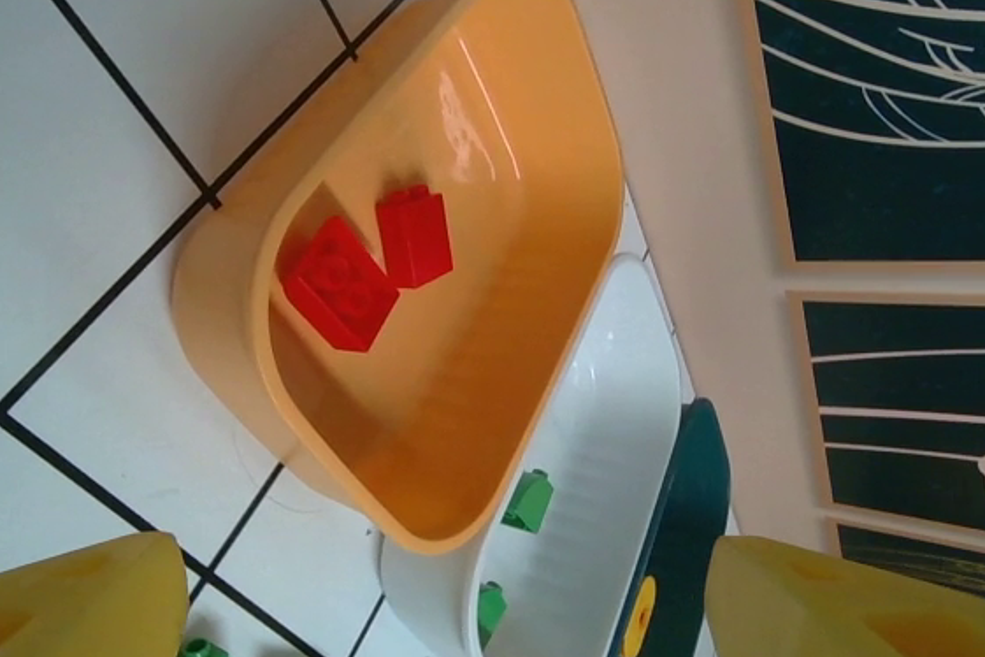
1. which direction should the robot hand go, and how much, to face the orange tray at pixel (471,99) straight on
Give it in cm. Format: JSON Use signs: + is right and up.
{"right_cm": 1.5, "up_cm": 1.2}
2. how much left or right till im lined up with the white tray at pixel (604,434)
Give it in cm. Format: JSON Count right as positive.
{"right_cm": 11.4}
3. Is the small red plastic brick at pixel (339,288) within 4 centimeters of the gripper's line of approach? Format: JSON
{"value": false}
4. Would the hand remain short of the small red plastic brick at pixel (339,288) following a 26 centimeters forward move along its axis? Format: JSON
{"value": false}
